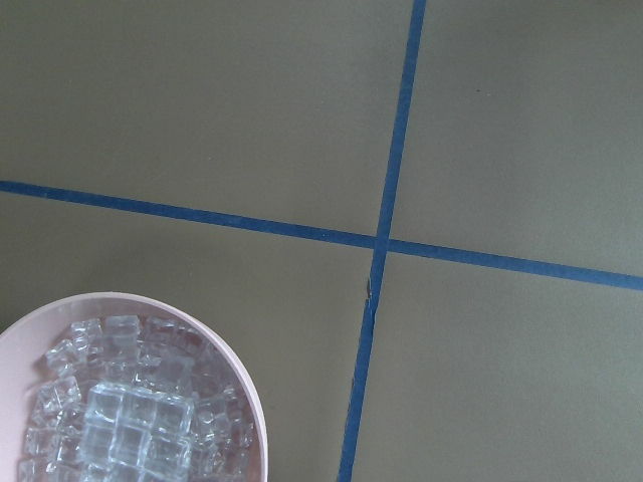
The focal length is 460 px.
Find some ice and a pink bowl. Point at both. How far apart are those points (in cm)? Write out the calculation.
Ice: at (128, 451), depth: about 31.2 cm
Pink bowl: at (34, 333), depth: about 30.6 cm
Offset in the image plane: about 10.0 cm
Depth offset = 31.2 - 30.6 = 0.6 cm
Total distance = sqrt(offset in the image plane^2 + depth offset^2) = sqrt(10.0^2 + 0.6^2) = 10.0 cm
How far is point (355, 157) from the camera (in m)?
0.379
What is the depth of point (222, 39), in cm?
40.2
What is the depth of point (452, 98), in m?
0.377
